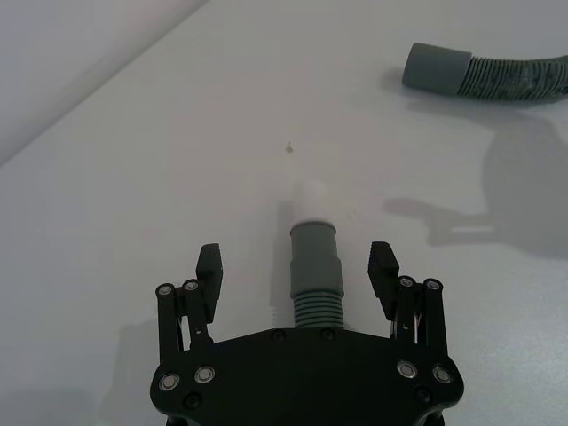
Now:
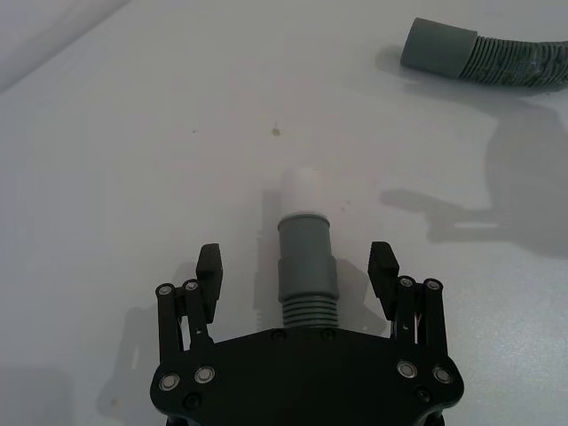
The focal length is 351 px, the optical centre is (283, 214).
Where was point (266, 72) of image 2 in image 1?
[279, 96]
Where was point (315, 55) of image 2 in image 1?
[324, 80]
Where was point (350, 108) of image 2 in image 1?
[355, 126]
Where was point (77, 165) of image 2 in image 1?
[115, 183]
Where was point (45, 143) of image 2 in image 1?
[89, 165]
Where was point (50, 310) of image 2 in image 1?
[94, 307]
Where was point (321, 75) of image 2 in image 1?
[329, 98]
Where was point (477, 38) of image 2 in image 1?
[472, 59]
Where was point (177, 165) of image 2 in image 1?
[201, 181]
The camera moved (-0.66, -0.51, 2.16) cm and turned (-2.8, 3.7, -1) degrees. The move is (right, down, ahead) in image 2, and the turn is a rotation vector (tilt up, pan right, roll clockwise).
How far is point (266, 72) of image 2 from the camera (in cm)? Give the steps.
Match in image 1: (279, 96)
Lens distortion: small
With the camera's turn undone = (279, 96) rotated by (2.8, -3.7, 1) degrees = (258, 76)
Disparity in x = 258 - 266 = -8 px, too small to triangulate
Depth by eye ≈ 23.4 cm
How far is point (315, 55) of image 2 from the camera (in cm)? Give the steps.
Match in image 1: (324, 80)
Lens distortion: small
With the camera's turn undone = (324, 80) rotated by (2.8, -3.7, 1) degrees = (304, 61)
Disparity in x = 304 - 315 = -11 px
Pixels from centre = 304 - 283 = 21 px
Depth = (focal length · move right - pixels from centre · move ahead) / disparity = (351 · (-0.66) - 21 · 2.16) / (-11) = (-231.66 - 45.36) / (-11) = -277.02 / (-11) = 25.2 cm
